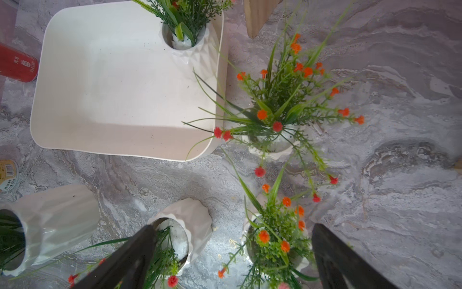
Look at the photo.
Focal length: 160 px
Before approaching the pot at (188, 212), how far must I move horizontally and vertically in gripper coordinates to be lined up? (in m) Left: 0.068 metres; down: 0.117 metres
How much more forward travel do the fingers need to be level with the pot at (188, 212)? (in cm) 11.8 centimetres
